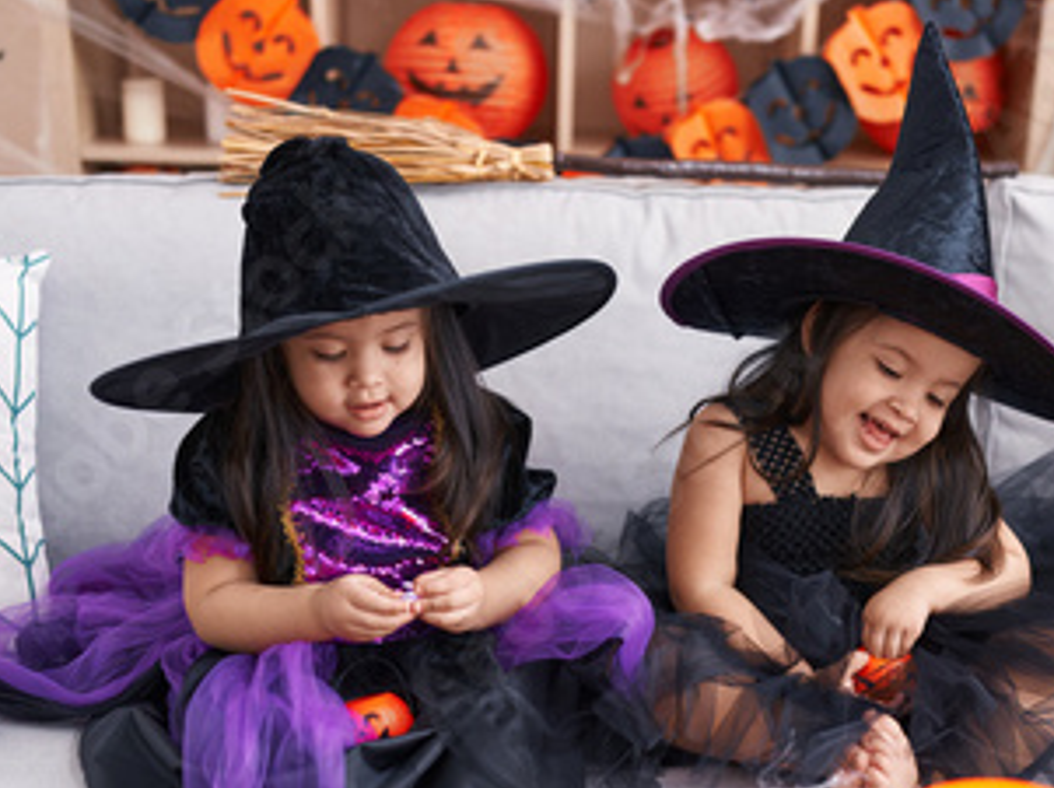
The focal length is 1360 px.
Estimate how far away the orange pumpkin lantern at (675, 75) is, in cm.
285.9
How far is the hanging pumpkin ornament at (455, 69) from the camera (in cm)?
282.4
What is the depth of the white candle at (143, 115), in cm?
279.3
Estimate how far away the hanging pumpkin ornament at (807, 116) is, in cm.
286.3
